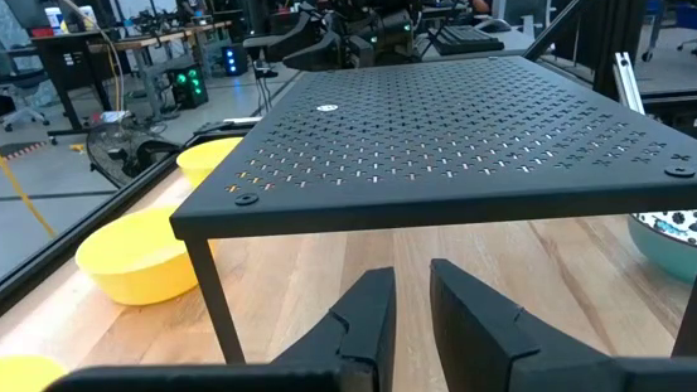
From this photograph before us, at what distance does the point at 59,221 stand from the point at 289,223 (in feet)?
10.01

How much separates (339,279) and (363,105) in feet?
0.52

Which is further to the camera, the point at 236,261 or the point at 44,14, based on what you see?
the point at 44,14

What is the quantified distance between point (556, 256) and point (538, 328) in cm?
33.9

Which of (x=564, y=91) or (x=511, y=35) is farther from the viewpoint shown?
(x=511, y=35)

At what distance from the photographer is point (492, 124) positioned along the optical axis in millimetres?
230

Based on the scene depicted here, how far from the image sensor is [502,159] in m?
0.18

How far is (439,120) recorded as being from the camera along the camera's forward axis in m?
0.25

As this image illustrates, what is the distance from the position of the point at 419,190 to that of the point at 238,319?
0.759 feet

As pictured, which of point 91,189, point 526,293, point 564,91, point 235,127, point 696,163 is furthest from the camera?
point 91,189

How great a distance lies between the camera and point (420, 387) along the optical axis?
0.848 ft

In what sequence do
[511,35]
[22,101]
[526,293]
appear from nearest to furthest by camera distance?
[526,293], [511,35], [22,101]

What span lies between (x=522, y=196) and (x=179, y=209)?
0.14 meters

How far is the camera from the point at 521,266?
355 mm

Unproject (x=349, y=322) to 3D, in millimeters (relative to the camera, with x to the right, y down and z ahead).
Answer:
(0, 22, 70)

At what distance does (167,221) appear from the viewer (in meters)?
0.44

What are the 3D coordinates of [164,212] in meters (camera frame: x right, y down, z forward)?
(-0.195, 0.018, 0.442)

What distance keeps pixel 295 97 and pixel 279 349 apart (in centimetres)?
20.1

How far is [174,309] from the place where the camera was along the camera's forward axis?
36.0cm

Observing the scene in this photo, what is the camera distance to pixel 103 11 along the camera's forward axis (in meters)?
4.24

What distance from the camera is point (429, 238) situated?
0.41 m

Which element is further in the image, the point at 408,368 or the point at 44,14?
the point at 44,14

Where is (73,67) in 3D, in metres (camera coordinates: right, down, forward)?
(-2.585, -1.211, 3.959)
